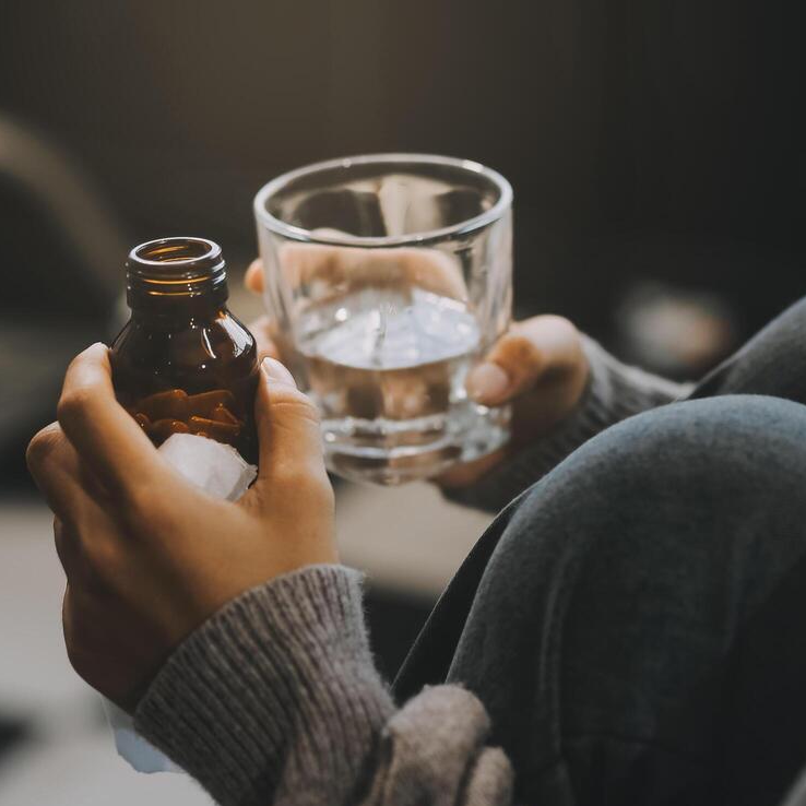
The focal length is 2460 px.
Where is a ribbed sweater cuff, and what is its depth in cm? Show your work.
Position in the image: (272, 694)
Endpoints: (192, 773), (359, 575)
Span in the image = sqrt((359 - 192)^2 + (773 - 575)^2) = 259 px
Actual span ≈ 7.0 cm
Depth = focal length * actual span / span in the image = 2460 * 7.0 / 259 = 66.5 cm
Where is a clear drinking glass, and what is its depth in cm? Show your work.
Position in the image: (390, 305)
Endpoints: (370, 157), (412, 478)
Span in the image = sqrt((412 - 370)^2 + (478 - 157)^2) = 324 px
Actual span ≈ 10.5 cm
Depth = focal length * actual span / span in the image = 2460 * 10.5 / 324 = 79.7 cm
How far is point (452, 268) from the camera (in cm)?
77.8
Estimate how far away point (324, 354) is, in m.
0.795
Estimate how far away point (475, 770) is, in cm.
65.1
